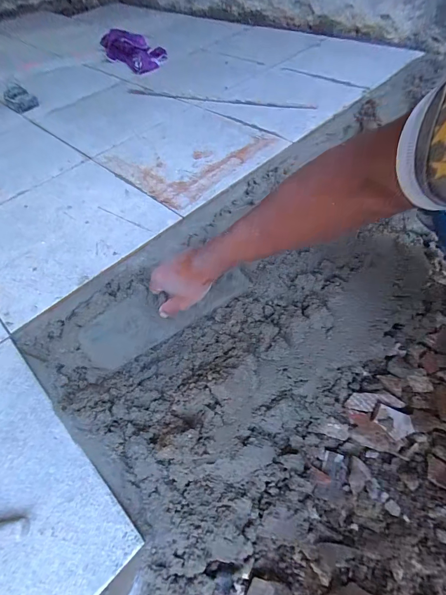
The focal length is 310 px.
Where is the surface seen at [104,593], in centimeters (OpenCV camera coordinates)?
(-12.9, 32.0, 34.0)

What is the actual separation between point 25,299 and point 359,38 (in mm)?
1498

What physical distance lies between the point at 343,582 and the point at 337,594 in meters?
0.019

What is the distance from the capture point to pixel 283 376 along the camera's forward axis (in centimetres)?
48.2

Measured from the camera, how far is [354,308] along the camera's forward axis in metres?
0.540

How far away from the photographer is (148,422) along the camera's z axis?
1.461 feet

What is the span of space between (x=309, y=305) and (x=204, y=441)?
0.276m

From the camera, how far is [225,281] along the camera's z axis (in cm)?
57.4

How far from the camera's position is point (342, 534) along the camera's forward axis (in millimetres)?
405

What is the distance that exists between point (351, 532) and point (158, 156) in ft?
2.955

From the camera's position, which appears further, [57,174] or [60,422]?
[57,174]

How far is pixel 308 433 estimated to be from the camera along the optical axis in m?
0.471

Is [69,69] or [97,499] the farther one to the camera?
[69,69]

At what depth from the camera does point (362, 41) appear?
1.219 metres

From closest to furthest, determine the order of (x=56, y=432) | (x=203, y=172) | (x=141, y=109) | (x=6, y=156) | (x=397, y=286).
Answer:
(x=56, y=432) → (x=397, y=286) → (x=203, y=172) → (x=6, y=156) → (x=141, y=109)

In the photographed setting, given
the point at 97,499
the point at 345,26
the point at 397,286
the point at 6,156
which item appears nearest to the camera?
the point at 97,499

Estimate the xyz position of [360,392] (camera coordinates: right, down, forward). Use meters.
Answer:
(0.221, 0.151, 0.502)

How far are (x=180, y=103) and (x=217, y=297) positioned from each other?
81.9cm

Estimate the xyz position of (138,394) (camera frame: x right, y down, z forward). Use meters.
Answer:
(-0.125, 0.144, 0.467)

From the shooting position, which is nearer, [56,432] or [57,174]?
[56,432]

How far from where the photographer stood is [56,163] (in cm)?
89.9

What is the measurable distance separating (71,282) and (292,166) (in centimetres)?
59.4

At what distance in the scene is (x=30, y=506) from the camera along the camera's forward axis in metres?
0.389
